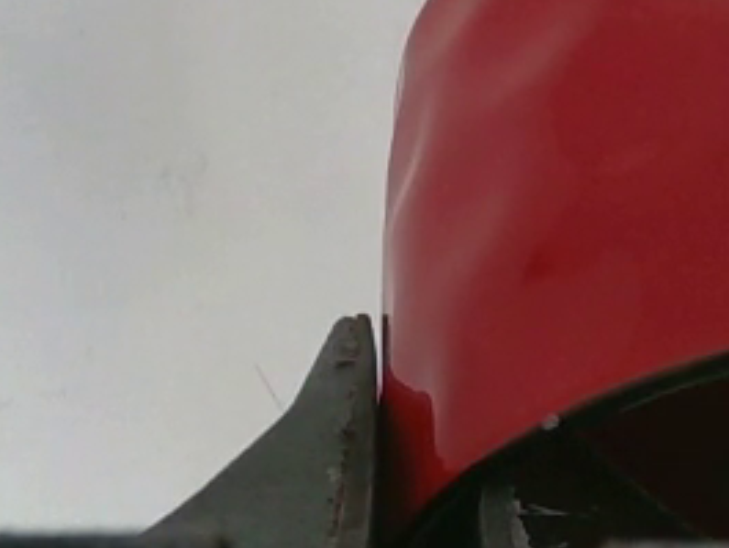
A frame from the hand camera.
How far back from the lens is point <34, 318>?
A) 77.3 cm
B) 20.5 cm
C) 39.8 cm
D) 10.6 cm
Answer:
C) 39.8 cm
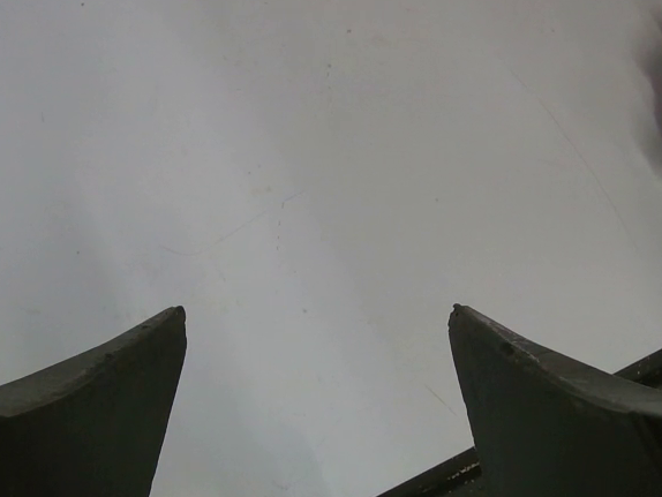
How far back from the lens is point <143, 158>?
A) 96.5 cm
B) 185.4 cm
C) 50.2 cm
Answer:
C) 50.2 cm
